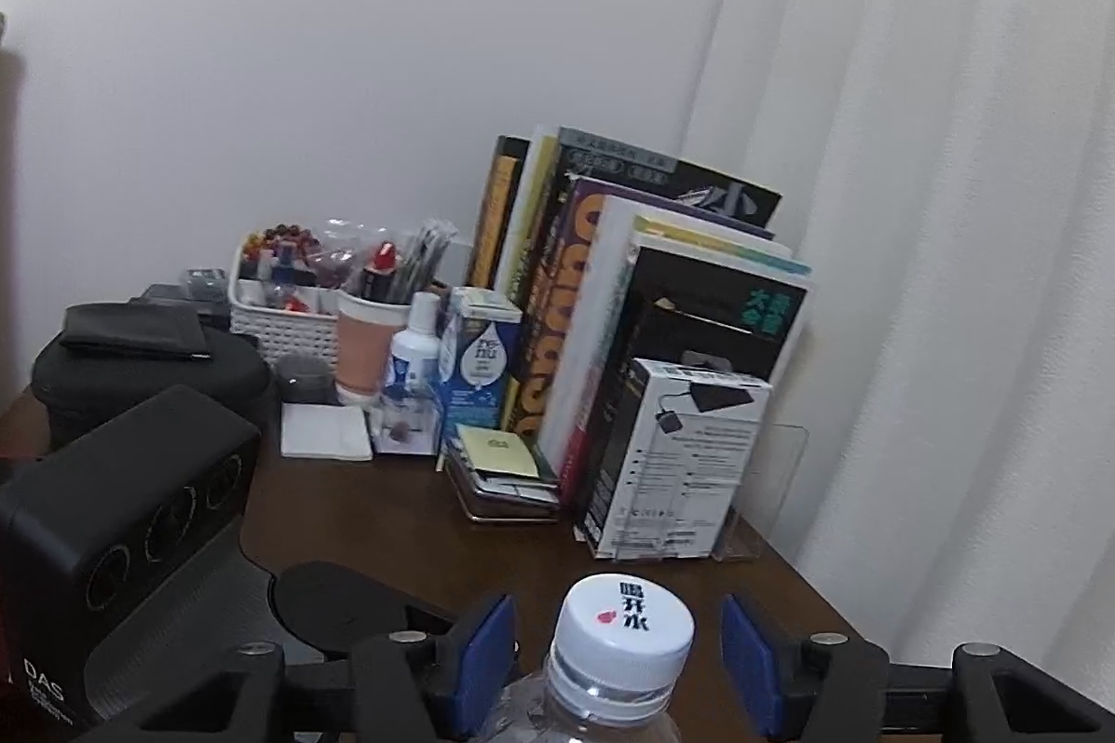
farther target (the black case at pixel (x=83, y=391), the white cap at pixel (x=621, y=643)):
black case
the white cap at pixel (x=621, y=643) width (inches):
1.1
